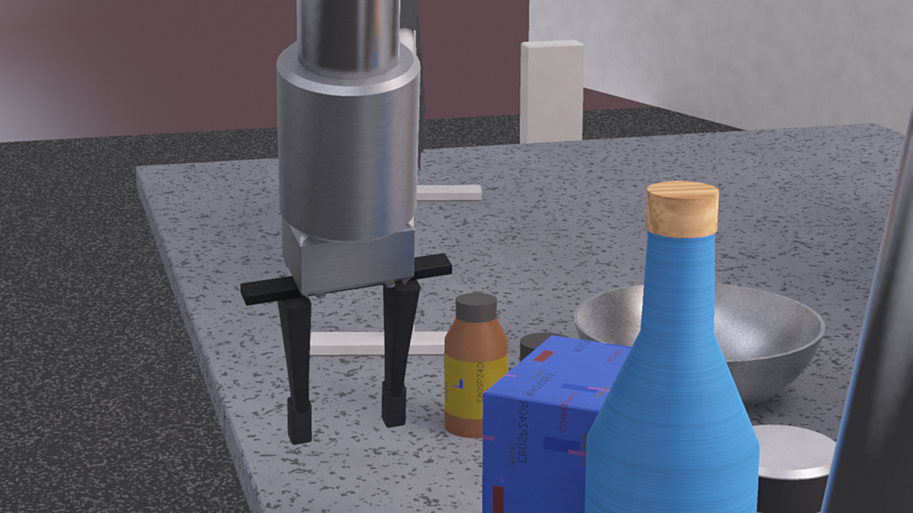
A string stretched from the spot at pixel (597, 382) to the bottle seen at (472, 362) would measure 0.38 metres.
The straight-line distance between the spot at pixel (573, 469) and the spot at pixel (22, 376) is 2.68 metres.
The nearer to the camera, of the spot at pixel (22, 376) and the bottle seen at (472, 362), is the bottle seen at (472, 362).
